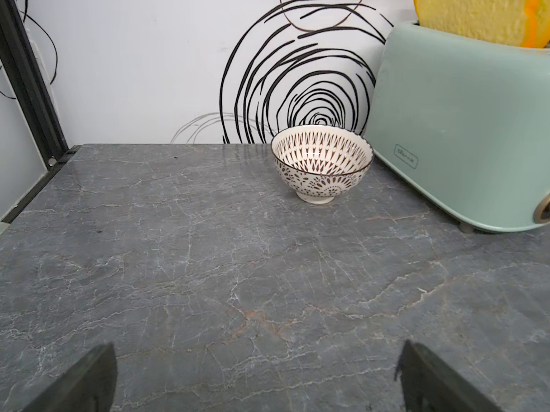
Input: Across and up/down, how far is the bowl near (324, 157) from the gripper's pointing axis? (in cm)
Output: It's 8.9 cm to the right and 6.1 cm down.
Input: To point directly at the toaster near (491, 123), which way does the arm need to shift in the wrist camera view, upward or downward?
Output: Up in the wrist-cam view.
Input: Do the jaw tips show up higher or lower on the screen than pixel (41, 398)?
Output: The jaw tips are higher in the picture.
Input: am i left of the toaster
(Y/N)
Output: Y.
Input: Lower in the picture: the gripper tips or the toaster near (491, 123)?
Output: In the picture, the gripper tips appear lower than the toaster near (491, 123).
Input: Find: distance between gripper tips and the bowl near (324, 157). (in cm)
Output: Approximately 32.5 cm.
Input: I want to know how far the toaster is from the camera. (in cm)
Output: It's roughly 27.2 cm from the lens.
